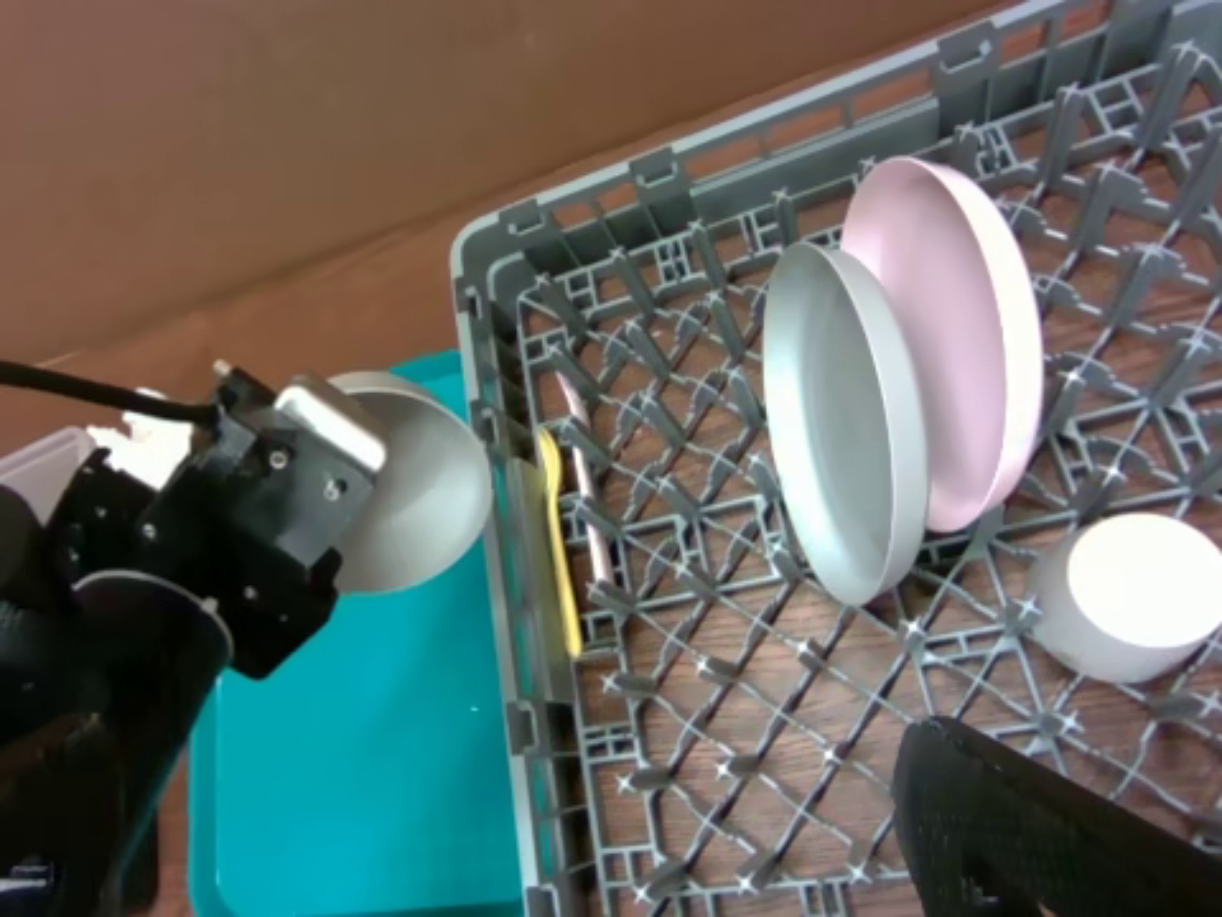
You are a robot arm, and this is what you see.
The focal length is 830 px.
[INFO] breadth of the small white cup at <1139, 592>: 9 centimetres
[INFO] the small white cup at <1139, 592> camera distance: 35 centimetres
